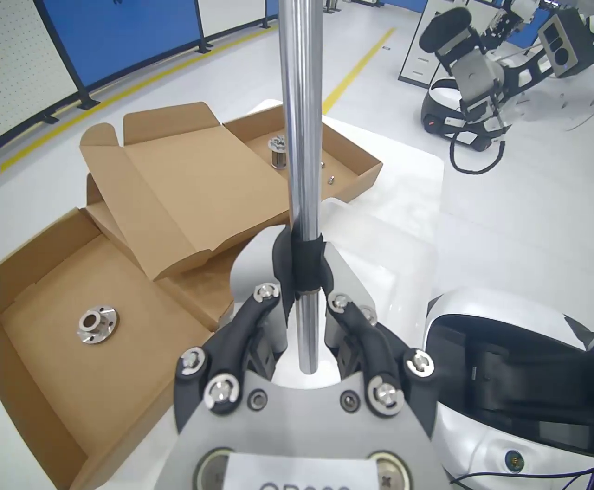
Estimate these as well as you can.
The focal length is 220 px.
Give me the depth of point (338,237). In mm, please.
438 mm
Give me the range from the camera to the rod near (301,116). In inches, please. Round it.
4 in
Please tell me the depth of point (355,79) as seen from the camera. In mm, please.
2193 mm
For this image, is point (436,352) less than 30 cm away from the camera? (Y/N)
N
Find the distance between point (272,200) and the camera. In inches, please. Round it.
15 in
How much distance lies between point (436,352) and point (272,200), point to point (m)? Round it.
0.69 m
